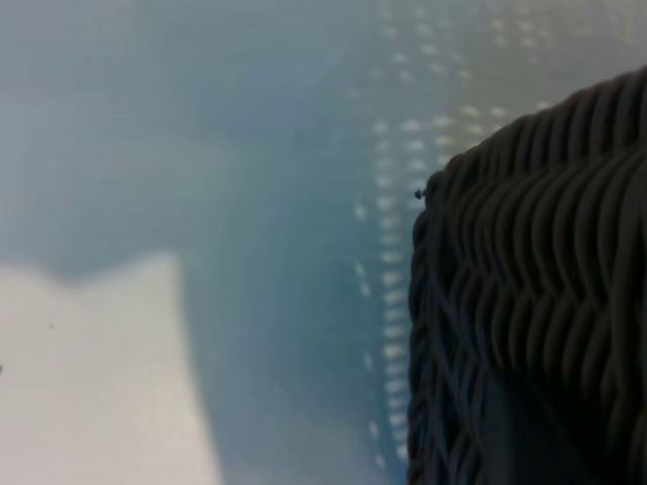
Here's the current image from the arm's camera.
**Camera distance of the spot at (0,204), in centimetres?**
~9.6 cm

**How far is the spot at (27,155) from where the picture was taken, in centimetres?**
~9.7 cm

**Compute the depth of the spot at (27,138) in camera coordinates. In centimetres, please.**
~9.7 cm

